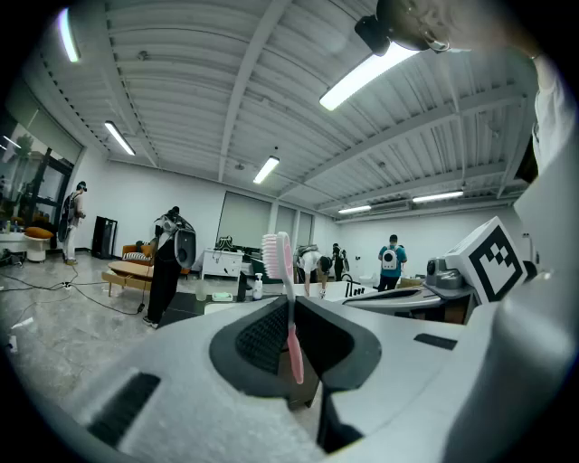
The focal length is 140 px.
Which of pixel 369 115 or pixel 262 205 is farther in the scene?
pixel 262 205

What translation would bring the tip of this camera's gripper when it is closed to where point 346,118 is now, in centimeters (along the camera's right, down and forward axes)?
(76.0, -160.6, 137.6)

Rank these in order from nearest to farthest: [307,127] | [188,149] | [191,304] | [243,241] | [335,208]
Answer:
[191,304] < [307,127] < [188,149] < [243,241] < [335,208]

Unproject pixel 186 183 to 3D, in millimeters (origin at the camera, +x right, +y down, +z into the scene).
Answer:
(-2996, -1384, 3299)

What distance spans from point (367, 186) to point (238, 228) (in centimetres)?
396.6

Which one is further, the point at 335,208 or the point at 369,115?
the point at 335,208

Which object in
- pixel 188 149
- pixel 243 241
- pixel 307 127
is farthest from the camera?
pixel 243 241

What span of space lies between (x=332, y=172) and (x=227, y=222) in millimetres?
3281

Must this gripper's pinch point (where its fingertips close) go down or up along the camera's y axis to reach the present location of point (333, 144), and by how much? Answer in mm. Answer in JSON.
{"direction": "up", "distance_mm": 1541}

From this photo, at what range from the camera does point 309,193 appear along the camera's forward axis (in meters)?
4.351

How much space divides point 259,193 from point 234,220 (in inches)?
48.04

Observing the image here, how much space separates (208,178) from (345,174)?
3666 mm

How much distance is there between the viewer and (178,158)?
8.871 ft

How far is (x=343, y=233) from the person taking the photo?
18.822 feet

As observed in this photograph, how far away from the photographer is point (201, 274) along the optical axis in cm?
305.1

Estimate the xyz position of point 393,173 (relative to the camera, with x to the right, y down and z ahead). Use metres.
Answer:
(2.240, -1.255, 2.434)

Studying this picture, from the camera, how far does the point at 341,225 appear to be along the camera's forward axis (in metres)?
5.863

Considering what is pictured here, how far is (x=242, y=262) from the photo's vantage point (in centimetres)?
389.1

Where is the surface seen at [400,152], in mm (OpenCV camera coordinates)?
(1927, -1374, 1811)

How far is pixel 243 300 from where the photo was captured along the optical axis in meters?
0.755

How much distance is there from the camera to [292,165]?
2891 mm

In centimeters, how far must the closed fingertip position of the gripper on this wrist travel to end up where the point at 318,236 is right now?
540.5

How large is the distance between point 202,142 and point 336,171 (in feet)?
9.648

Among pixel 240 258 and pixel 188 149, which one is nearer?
pixel 188 149

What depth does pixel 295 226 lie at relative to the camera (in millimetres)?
5108

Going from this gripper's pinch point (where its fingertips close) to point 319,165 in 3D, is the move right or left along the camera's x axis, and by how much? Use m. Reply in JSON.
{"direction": "right", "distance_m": 0.638}

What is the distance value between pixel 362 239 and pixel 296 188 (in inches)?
129.74
